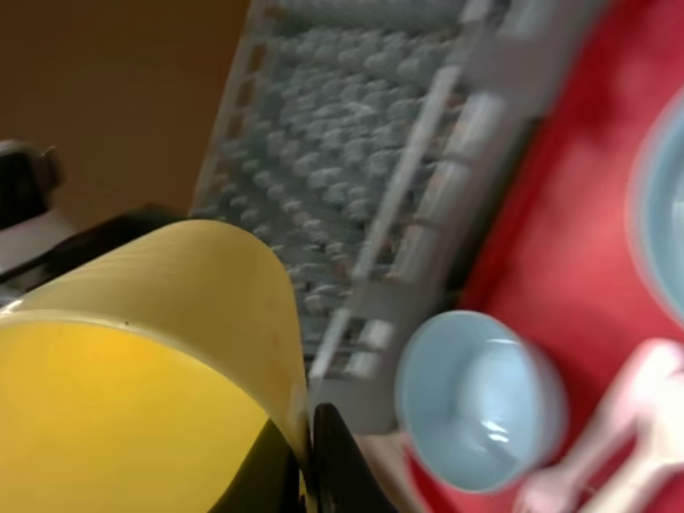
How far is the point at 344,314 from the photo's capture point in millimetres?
362

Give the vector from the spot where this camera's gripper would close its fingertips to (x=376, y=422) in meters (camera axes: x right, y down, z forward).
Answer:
(0.039, 0.119, 0.337)

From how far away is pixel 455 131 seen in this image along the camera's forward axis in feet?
1.095

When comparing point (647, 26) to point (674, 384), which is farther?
point (647, 26)

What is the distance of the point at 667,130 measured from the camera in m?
0.269

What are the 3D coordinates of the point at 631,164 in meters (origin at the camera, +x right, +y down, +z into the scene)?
(0.179, -0.057, 0.299)

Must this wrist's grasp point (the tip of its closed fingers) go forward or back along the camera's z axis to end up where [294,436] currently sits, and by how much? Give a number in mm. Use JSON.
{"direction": "back", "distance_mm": 20}

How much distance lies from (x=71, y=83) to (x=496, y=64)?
2.227ft

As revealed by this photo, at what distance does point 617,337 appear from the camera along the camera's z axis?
0.954ft

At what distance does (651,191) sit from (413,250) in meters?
0.152

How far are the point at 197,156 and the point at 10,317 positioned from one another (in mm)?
811

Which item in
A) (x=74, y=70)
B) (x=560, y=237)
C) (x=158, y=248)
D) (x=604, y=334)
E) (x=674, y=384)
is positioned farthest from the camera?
(x=74, y=70)

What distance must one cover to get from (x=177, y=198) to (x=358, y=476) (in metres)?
0.841

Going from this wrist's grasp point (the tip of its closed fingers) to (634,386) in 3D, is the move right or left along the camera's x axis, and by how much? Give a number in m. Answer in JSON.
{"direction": "right", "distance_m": 0.172}

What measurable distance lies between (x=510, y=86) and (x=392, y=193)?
4.24 inches

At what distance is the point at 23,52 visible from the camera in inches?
26.13

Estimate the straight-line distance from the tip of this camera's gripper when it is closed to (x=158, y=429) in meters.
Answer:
0.056

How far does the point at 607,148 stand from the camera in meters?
0.313

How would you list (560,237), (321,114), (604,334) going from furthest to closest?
(321,114), (560,237), (604,334)

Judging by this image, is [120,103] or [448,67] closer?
[448,67]

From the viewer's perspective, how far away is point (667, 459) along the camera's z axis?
0.834ft

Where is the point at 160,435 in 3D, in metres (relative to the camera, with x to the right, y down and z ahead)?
(-0.051, 0.050, 0.126)

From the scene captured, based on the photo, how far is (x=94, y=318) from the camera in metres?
0.066

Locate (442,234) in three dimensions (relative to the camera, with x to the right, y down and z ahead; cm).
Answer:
(7.7, -1.7, 36.4)

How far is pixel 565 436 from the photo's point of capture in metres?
0.307

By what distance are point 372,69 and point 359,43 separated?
0.150 feet

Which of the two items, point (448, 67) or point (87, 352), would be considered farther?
point (448, 67)
